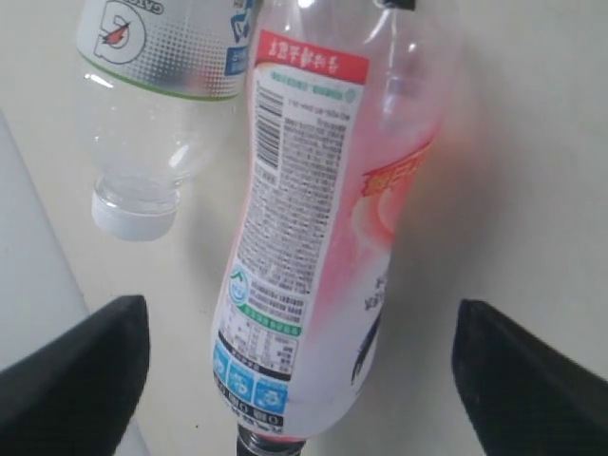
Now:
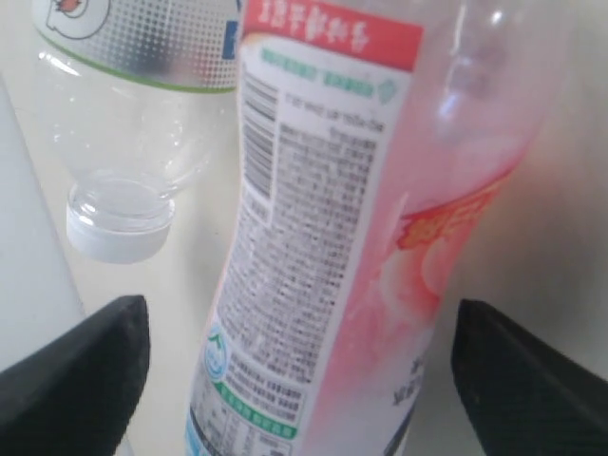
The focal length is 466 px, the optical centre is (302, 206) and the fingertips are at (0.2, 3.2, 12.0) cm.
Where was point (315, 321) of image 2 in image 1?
[311, 250]
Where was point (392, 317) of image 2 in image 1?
[361, 245]
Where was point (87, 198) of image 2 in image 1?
[112, 187]
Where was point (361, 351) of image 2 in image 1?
[341, 269]
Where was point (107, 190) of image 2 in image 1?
[128, 180]
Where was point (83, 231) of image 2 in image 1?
[108, 213]
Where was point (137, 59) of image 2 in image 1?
[164, 77]
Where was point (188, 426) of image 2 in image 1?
[217, 345]
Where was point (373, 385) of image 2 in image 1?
[351, 293]
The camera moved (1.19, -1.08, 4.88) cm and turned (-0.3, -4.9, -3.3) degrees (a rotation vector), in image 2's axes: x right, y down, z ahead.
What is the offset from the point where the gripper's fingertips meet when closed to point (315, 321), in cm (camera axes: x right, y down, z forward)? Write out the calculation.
Match in image 1: (311, 250)
Lens distortion: small
Corrected for the turn = (311, 250) rotated by (0.3, 4.9, 3.3) degrees = (348, 249)
Disparity in y = 249 - 321 = -72 px
Pixels from centre = 249 - 206 = 43 px
Depth = (focal length * move down - pixels from centre * move ahead) / disparity = (466 * (-1.08) - 43 * 4.88) / (-72) = (-503.28 - 209.84) / (-72) = -713.12 / (-72) = 9.9 cm
Right of the camera = (x - centre x) * depth / focal length = (315 - 302) * 9.9 / 466 = 0.3 cm
Down from the camera = (y - centre y) * depth / focal length = (321 - 206) * 9.9 / 466 = 2.4 cm
Offset = (right, down, depth) - fingertips = (0.3, 2.4, 9.9) - (0.2, 3.2, 12.0) = (0.1, -0.8, -2.1) cm
Would the fingertips close on that exact spot? maybe
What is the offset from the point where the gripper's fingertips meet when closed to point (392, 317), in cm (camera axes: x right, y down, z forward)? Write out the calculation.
Match in image 1: (361, 245)
Lens distortion: small
Corrected for the turn = (361, 245) rotated by (0.3, 4.9, 3.3) degrees = (400, 248)
Disparity in y = 248 - 317 = -69 px
Pixels from centre = 248 - 206 = 42 px
Depth = (focal length * move down - pixels from centre * move ahead) / disparity = (466 * (-1.08) - 42 * 4.88) / (-69) = (-503.28 - 204.96) / (-69) = -708.24 / (-69) = 10.3 cm
Right of the camera = (x - centre x) * depth / focal length = (392 - 302) * 10.3 / 466 = 2.0 cm
Down from the camera = (y - centre y) * depth / focal length = (317 - 206) * 10.3 / 466 = 2.5 cm
Offset = (right, down, depth) - fingertips = (2.0, 2.5, 10.3) - (0.2, 3.2, 12.0) = (1.8, -0.7, -1.7) cm
Would the fingertips close on that exact spot? maybe
